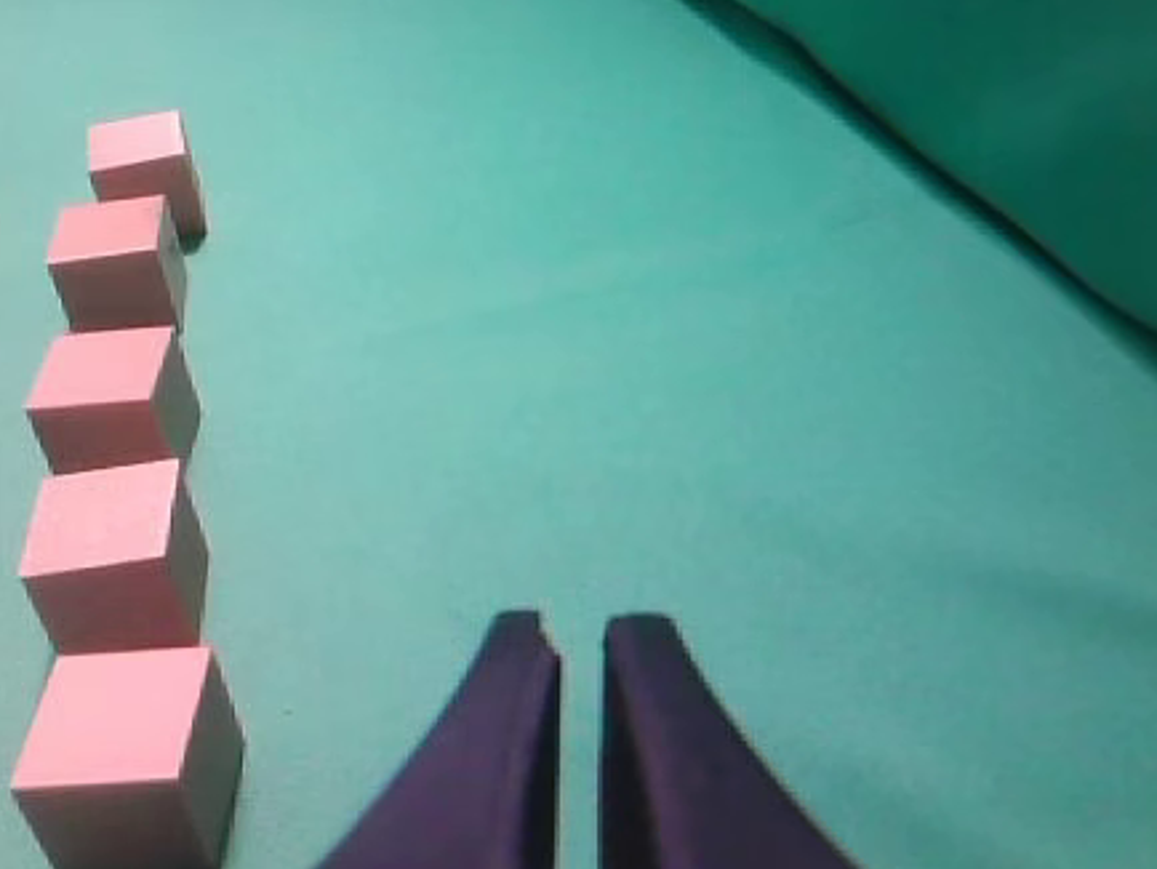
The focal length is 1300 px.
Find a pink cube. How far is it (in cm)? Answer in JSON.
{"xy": [134, 747], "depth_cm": 23.0}
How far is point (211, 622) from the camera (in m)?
0.285
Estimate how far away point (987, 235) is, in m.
0.396
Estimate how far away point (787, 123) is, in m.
0.453
